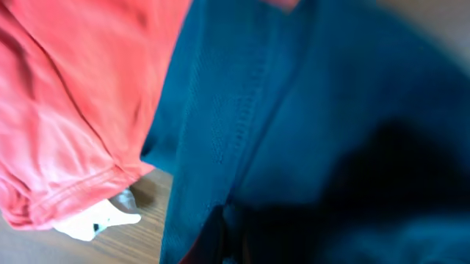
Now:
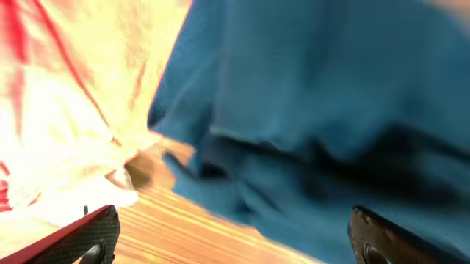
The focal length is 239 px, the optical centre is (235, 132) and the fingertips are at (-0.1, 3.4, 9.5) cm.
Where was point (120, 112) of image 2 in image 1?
[120, 143]
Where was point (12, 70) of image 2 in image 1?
[27, 108]
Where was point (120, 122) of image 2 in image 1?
[121, 151]
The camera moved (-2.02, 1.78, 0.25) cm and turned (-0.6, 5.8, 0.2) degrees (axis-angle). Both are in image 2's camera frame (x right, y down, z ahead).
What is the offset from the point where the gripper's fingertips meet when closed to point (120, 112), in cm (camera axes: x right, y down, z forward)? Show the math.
In image 1: (120, 143)
Lens distortion: small
With the camera's turn undone = (120, 143) rotated by (0.6, -5.8, -0.2) degrees = (89, 142)
Parallax in x = 89 − 120 = -31 px
Pixels from centre = 89 − 235 = -146 px
Depth = (focal length × move right − pixels from centre × move ahead) / parallax = (239 × (-2.02) − (-146) × 0.25) / (-31) = (-482.78 − (-36.5)) / (-31) = -446.28 / (-31) = 14.4 cm
Right of the camera = (x − centre x) × depth / focal length = (120 − 235) × 14.4 / 239 = -6.9 cm
Down from the camera = (y − centre y) × depth / focal length = (112 − 132) × 14.4 / 239 = -1.2 cm
Offset = (right, down, depth) − fingertips = (-6.9, -1.2, 14.4) − (-0.1, 3.4, 9.5) = (-6.8, -4.6, 4.9) cm
Between the fingers? no
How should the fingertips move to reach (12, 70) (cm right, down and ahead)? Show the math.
In image 1: (27, 108)
Lens distortion: small
With the camera's turn undone = (27, 108) rotated by (0.6, -5.8, -0.2) degrees = (-20, 104)
Parallax in y = 104 − 70 = 34 px
Pixels from centre = 104 − 132 = -28 px
Depth = (focal length × move down − pixels from centre × move ahead) / parallax = (239 × 1.78 − (-28) × 0.25) / 34 = (425.42 − (-7)) / 34 = 432.42 / 34 = 12.7 cm
Right of the camera ≈ -12.0 cm
Down from the camera ≈ -3.4 cm
Offset = (right, down, depth) − fingertips = (-12.0, -3.4, 12.7) − (-0.1, 3.4, 9.5) = (-11.9, -6.8, 3.2) cm
Between the fingers? no
